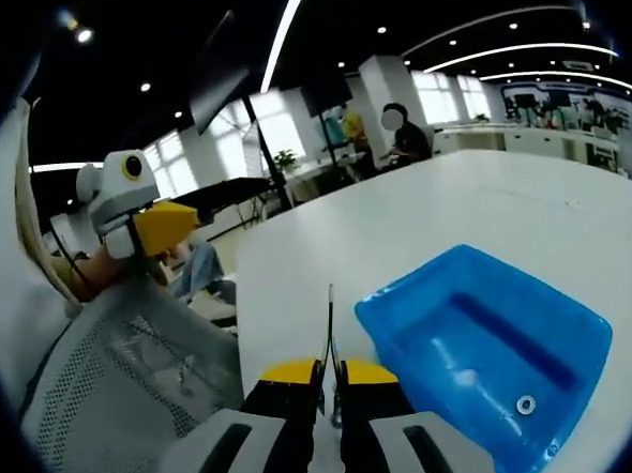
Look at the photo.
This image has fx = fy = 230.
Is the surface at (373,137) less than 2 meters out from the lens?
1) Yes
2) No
2
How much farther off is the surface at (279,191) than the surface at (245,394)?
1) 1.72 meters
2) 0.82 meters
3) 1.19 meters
2
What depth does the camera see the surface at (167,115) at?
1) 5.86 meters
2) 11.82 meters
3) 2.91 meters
3
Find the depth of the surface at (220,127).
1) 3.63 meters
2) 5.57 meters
1
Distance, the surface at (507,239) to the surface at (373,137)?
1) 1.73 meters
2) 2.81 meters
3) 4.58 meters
3
